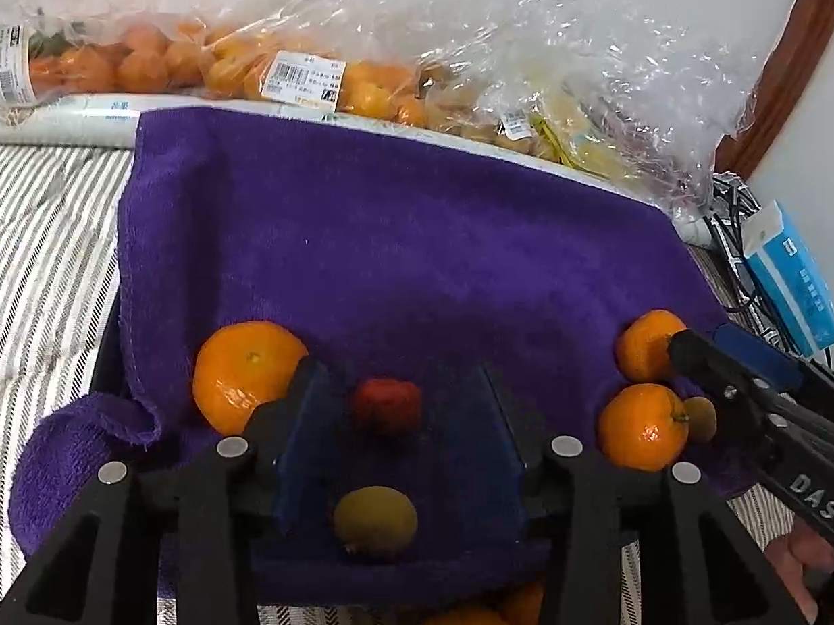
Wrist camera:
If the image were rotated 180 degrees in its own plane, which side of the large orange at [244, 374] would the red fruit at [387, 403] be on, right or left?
left

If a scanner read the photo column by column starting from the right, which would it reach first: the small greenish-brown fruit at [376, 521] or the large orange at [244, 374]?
the small greenish-brown fruit

